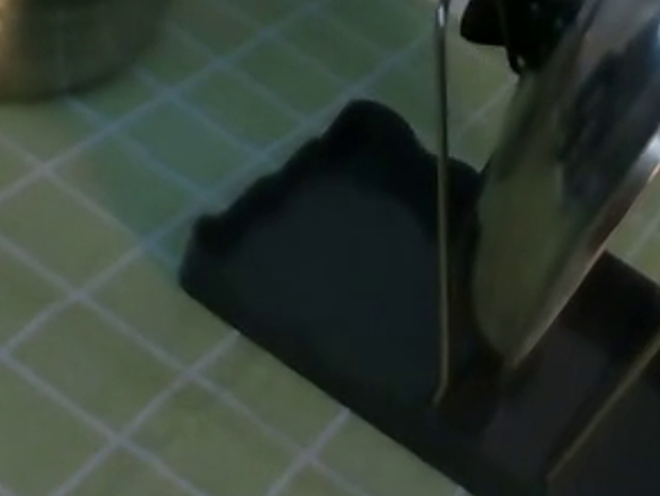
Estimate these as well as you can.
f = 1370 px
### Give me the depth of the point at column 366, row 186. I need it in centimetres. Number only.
58.2

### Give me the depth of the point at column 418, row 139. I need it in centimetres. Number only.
62.6

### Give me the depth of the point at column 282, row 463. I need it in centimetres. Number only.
45.6

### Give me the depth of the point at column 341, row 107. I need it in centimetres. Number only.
62.0

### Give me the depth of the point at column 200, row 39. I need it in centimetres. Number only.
61.8

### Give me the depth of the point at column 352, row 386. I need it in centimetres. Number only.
48.1

